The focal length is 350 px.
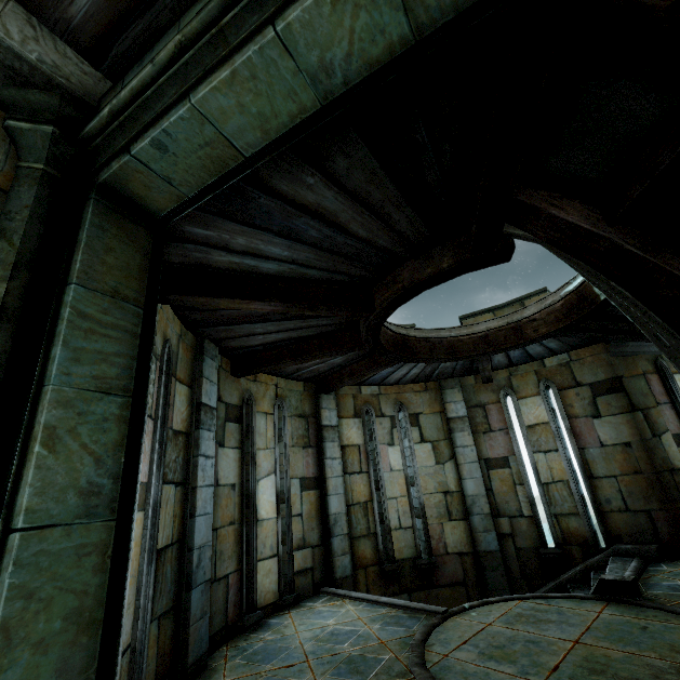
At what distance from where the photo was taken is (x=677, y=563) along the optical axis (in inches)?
234

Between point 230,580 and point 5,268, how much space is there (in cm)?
528

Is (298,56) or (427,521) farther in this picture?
(427,521)

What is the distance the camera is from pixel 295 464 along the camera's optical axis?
714 centimetres

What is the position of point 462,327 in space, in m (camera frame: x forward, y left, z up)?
(6.83, -2.42, 0.26)

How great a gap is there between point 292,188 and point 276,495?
560 cm

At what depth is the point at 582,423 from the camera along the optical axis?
298 inches

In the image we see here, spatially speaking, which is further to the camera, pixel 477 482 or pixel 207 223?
pixel 477 482

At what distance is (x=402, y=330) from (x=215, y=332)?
3319mm

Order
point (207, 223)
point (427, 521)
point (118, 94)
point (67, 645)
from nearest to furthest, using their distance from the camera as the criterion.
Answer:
point (67, 645), point (118, 94), point (207, 223), point (427, 521)

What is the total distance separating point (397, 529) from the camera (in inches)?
308

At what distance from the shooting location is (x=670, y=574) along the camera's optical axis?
5482mm

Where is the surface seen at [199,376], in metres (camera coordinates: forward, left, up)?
(5.07, 2.06, -0.54)

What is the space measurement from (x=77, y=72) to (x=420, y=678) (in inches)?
220

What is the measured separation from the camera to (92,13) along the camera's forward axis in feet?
6.33

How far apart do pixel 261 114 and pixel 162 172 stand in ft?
2.27

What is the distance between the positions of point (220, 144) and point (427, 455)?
8.27 meters

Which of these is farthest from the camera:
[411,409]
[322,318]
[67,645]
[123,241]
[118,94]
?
[411,409]

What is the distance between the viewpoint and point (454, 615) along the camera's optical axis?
4.84 metres

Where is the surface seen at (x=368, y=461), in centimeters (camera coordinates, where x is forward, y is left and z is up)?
(819, -67, -288)

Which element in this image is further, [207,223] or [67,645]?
[207,223]

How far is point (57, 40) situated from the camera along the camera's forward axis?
2.00 m

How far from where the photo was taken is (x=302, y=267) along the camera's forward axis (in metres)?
3.91
